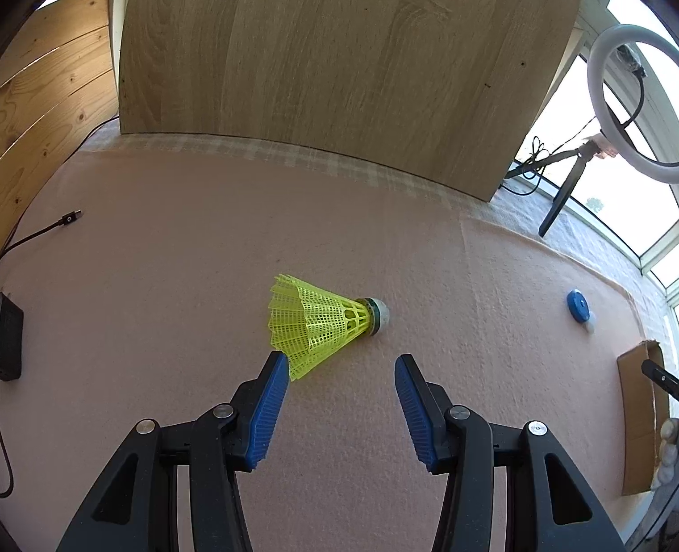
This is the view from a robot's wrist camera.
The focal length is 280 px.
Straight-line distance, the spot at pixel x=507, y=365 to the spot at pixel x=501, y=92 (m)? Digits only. 0.307
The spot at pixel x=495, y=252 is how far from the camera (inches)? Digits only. 11.4
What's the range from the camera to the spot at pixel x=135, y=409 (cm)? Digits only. 12.7
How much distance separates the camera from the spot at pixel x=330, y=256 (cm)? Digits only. 22.8
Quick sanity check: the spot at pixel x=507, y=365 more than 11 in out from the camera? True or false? False.
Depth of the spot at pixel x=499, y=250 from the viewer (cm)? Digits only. 29.3
